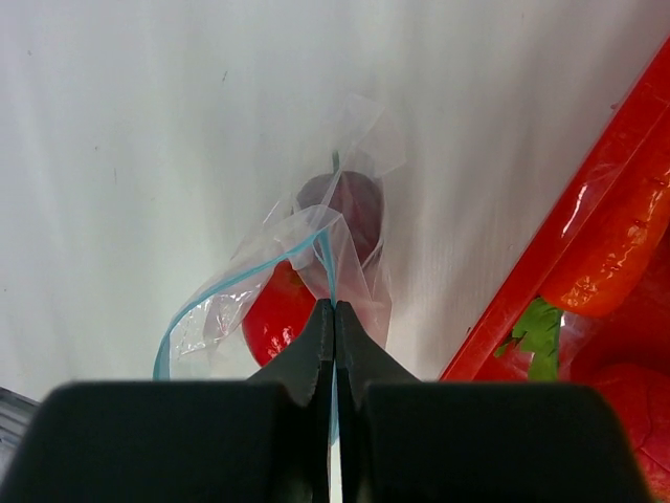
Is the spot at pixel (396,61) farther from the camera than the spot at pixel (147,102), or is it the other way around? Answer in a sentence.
I'd go with the spot at pixel (147,102).
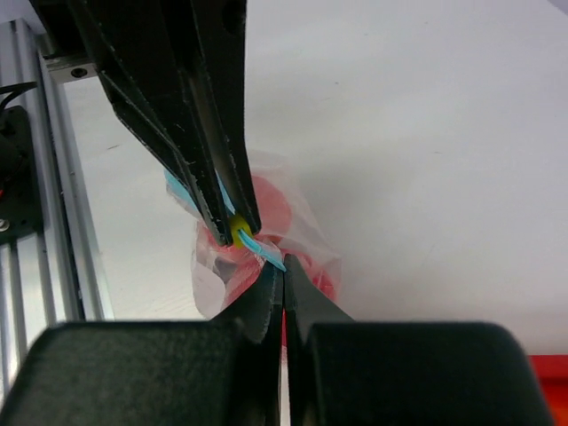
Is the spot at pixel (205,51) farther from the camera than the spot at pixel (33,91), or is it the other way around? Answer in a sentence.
I'd go with the spot at pixel (33,91).
